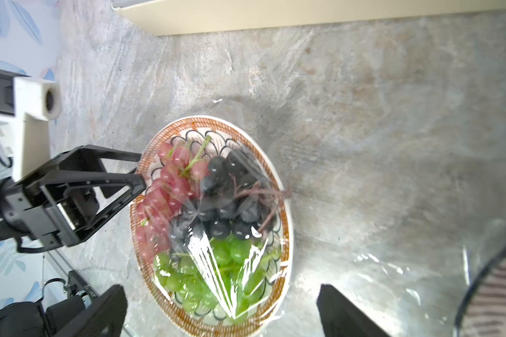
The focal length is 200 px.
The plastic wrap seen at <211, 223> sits 8 centimeters from the gripper's fingertips.
